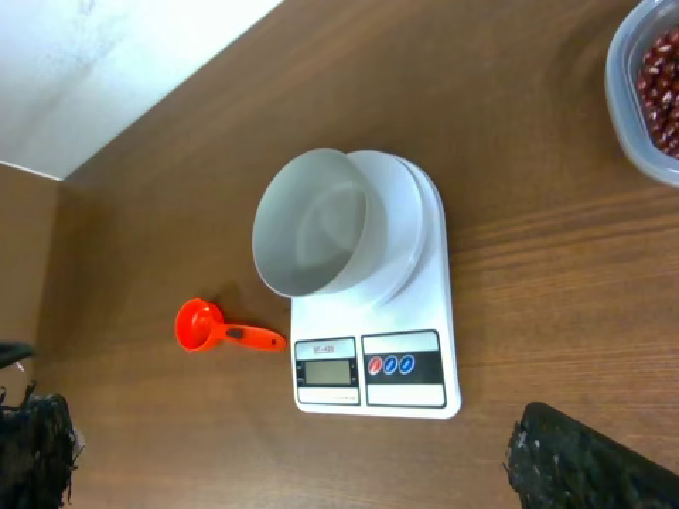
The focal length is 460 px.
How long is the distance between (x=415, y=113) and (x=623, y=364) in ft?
0.851

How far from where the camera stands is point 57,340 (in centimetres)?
81.1

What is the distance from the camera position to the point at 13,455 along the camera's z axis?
2.79 inches

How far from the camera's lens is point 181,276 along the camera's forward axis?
0.603 m

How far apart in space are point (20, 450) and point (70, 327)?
843mm

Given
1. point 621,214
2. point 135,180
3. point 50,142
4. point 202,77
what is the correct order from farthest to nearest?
point 50,142
point 135,180
point 202,77
point 621,214

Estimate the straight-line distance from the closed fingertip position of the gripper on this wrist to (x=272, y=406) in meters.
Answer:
0.379

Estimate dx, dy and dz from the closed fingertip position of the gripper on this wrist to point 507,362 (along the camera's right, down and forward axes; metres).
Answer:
(0.124, 0.040, 0.234)

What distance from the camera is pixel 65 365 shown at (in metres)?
0.764

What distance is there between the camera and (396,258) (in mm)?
356

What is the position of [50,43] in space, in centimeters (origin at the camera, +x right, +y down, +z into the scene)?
(-42.9, -31.5, 64.0)

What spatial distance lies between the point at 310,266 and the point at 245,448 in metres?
0.210

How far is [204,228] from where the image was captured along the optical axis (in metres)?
0.595

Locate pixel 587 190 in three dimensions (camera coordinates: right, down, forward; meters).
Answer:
(0.166, -0.043, 0.323)

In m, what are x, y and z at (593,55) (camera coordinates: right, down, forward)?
(0.180, -0.142, 0.341)

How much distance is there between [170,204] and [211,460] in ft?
1.205

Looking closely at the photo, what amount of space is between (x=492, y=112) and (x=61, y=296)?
838 millimetres

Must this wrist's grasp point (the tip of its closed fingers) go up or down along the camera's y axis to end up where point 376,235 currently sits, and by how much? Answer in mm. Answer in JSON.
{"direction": "up", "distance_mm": 49}

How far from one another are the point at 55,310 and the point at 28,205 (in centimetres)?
27.1

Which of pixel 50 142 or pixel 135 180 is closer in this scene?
pixel 135 180

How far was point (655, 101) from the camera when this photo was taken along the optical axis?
0.848 ft

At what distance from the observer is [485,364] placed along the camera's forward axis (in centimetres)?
33.6

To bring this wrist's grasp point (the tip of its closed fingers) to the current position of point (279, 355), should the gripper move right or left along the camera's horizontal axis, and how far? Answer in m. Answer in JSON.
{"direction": "left", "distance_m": 0.053}

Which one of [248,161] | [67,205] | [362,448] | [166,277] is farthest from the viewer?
[67,205]

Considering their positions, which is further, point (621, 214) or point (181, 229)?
point (181, 229)

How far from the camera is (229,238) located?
555mm

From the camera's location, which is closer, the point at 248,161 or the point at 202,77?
the point at 248,161
